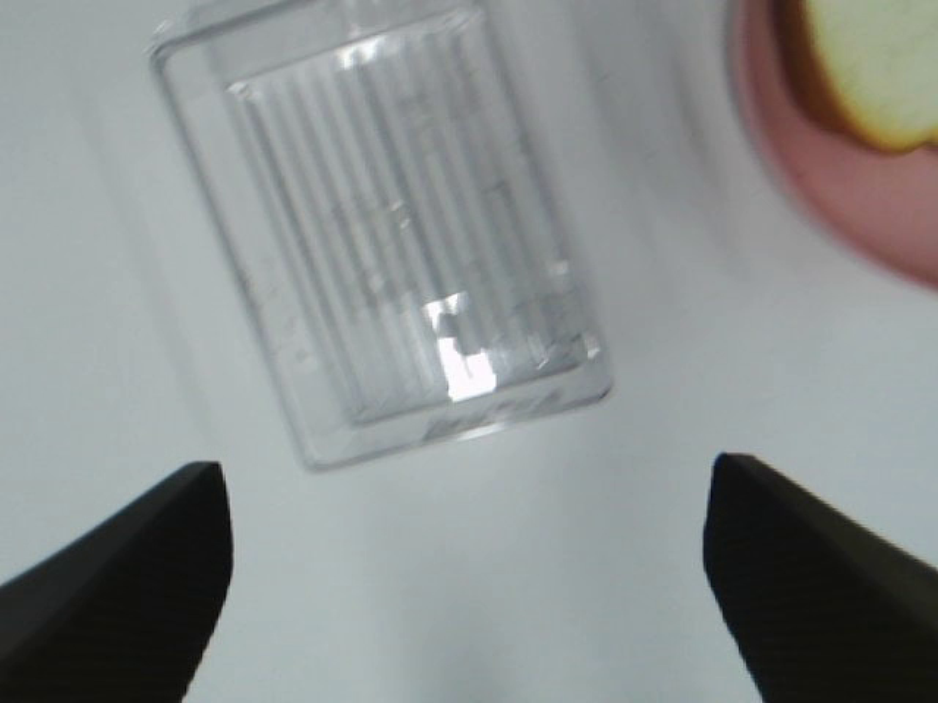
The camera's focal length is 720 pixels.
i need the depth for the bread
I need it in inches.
11.5 inches
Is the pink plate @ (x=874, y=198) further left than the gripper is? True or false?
False
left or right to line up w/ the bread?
Right
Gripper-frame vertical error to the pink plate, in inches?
0.4 inches up
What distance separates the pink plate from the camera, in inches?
12.3 inches
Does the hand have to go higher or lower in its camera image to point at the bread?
Up
